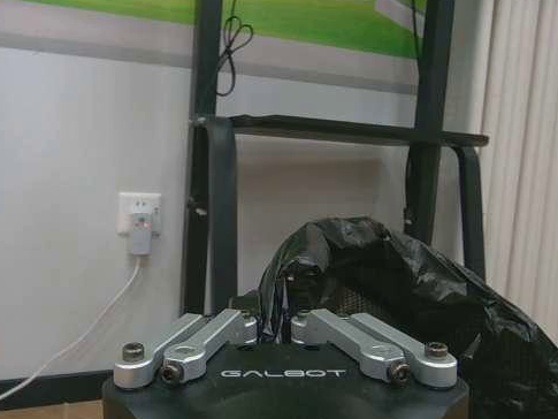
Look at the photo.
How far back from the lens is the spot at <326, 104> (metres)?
Around 1.031 m.

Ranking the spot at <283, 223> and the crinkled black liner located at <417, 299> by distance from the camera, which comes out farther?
The spot at <283, 223> is the more distant one.

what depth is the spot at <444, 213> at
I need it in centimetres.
Maybe 110.0 cm.

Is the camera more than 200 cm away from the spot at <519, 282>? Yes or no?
no

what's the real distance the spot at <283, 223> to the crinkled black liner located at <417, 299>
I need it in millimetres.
Roughly 745 mm.

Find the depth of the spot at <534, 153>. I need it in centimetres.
Roughly 110.4 cm.

